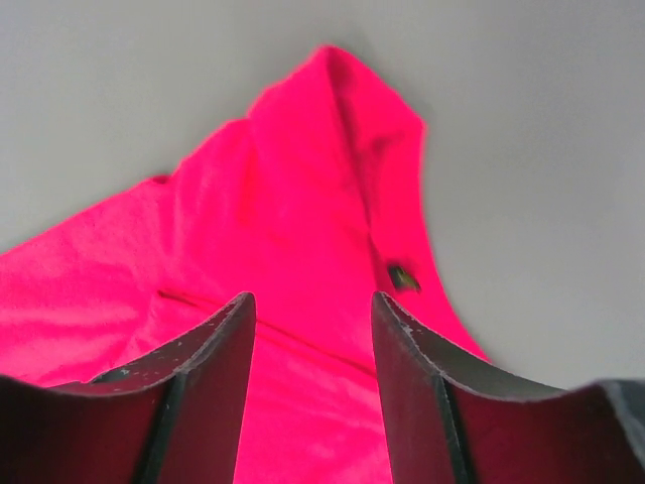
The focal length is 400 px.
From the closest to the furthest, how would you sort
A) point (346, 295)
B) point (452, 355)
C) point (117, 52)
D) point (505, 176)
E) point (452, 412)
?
point (452, 412) → point (452, 355) → point (505, 176) → point (346, 295) → point (117, 52)

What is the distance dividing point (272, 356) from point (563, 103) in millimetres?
213

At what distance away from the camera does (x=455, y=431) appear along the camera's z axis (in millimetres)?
61

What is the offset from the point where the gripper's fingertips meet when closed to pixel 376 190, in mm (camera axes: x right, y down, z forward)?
(33, -50, 64)

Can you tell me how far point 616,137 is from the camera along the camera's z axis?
0.190m

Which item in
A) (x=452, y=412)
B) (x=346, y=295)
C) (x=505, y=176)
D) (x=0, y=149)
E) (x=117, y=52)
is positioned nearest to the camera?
(x=452, y=412)

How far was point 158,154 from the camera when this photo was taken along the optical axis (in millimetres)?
253

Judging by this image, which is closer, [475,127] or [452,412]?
[452,412]

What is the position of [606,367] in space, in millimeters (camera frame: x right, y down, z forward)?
(148, 64, 204)

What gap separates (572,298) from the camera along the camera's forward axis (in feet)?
0.670

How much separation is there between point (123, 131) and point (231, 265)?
11.5 centimetres

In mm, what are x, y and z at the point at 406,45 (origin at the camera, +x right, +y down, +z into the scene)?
(45, -106, 209)

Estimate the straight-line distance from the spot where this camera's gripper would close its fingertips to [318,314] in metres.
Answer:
0.087

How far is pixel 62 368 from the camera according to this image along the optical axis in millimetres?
292

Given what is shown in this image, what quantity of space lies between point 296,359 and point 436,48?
19.3 cm

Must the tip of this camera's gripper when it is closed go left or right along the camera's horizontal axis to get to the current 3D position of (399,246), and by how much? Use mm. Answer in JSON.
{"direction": "right", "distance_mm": 46}

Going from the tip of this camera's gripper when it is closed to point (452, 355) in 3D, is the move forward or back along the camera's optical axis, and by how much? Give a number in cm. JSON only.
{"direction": "back", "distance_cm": 6.0}

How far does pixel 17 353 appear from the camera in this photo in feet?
0.988

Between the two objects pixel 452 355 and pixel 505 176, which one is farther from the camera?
pixel 505 176

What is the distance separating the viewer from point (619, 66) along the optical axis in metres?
0.187

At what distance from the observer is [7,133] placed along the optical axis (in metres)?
0.281

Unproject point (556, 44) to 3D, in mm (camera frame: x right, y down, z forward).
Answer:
(115, -98, 192)

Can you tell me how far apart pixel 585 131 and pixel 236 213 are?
0.625 feet

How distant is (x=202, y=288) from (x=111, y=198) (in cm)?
8.7

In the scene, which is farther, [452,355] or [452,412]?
[452,355]

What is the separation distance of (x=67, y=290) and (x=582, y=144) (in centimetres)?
33.3

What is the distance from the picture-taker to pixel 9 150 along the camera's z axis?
28.2cm
